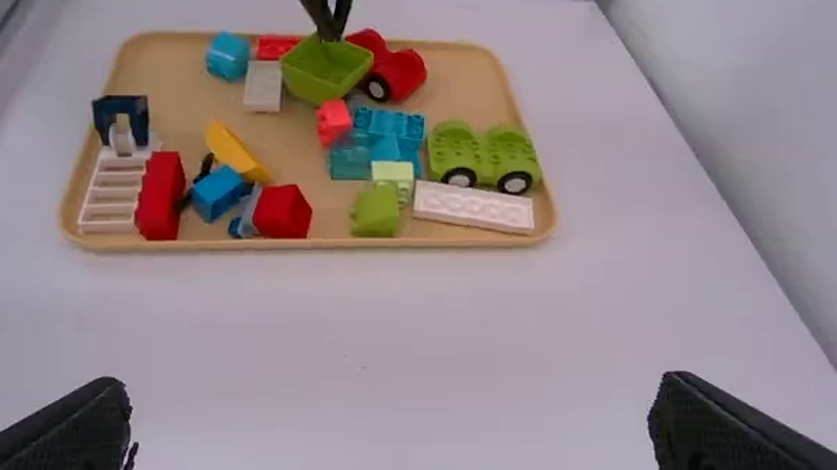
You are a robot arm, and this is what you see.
(1) The wooden tray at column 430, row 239 left of the gripper? (yes/no)
Solution: no
(2) What's the distance between the gripper's fingertips and the long white block?
Solution: roughly 0.345 metres
(3) Estimate the distance between the camera and the wooden tray.
Solution: Looks like 0.415 metres.
